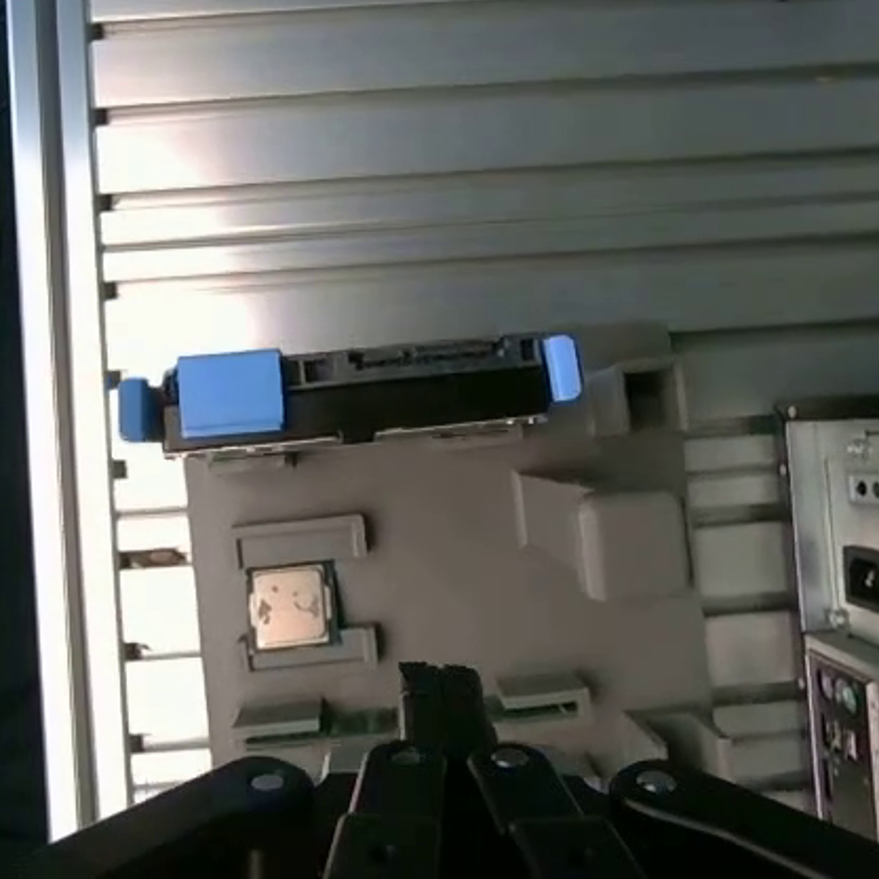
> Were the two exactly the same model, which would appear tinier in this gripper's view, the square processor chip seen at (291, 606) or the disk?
the square processor chip
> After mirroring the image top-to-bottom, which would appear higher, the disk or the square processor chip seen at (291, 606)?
the square processor chip
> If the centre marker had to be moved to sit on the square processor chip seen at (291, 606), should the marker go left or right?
left
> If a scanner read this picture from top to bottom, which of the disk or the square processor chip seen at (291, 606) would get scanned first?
the disk
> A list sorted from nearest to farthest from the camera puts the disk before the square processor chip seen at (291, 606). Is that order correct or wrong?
correct
